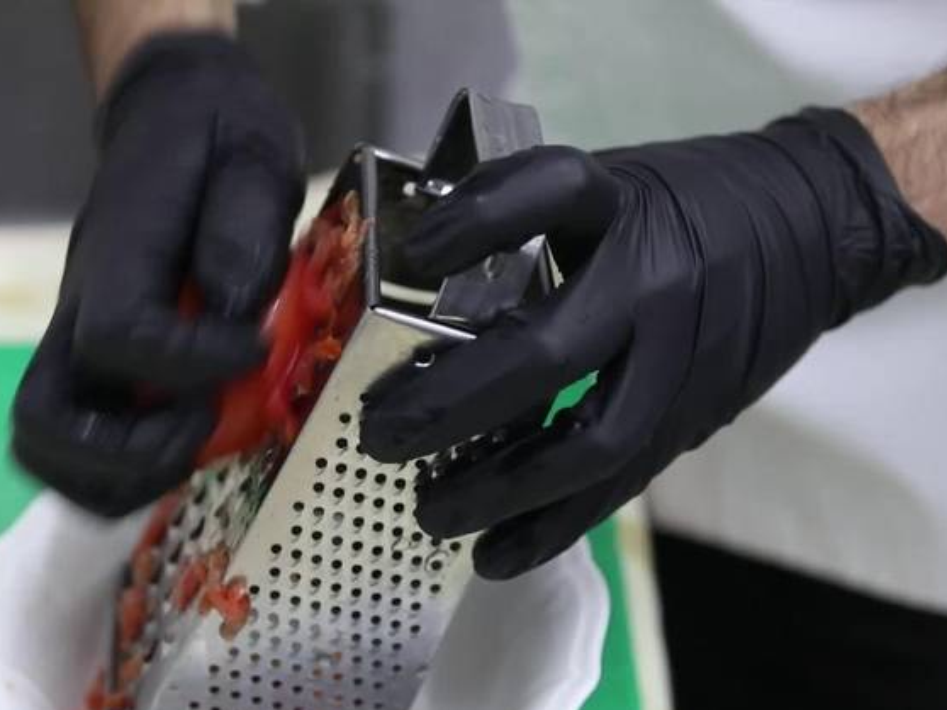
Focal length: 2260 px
<question>Teleop here, how wide is the black nitrile glove at (642, 313) so I can set the jaws in cm? Leave out the unit.</question>
<answer>9.0</answer>
<question>Depth reading at the metal box grater at (319, 540) in cm? Leave out the unit.</question>
<answer>61.7</answer>
<question>Distance from the metal box grater at (319, 540) to the black nitrile glove at (642, 313) in cm? Leave out the unit.</question>
<answer>10.7</answer>
